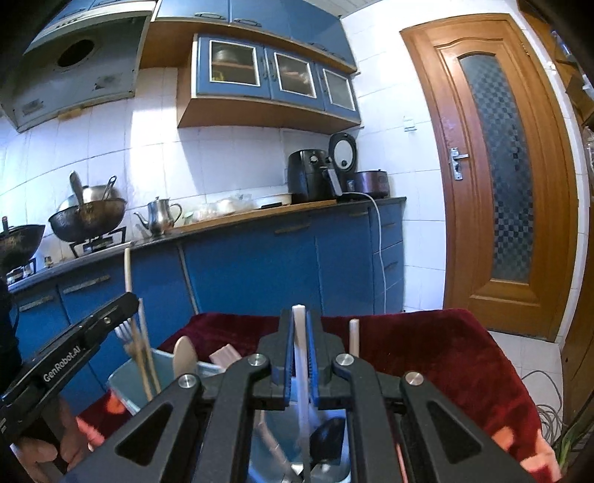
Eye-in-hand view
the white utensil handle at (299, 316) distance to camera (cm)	12.2
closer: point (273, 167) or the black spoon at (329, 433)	black spoon at (329, 433)
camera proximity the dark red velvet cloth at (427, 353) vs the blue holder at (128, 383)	blue holder
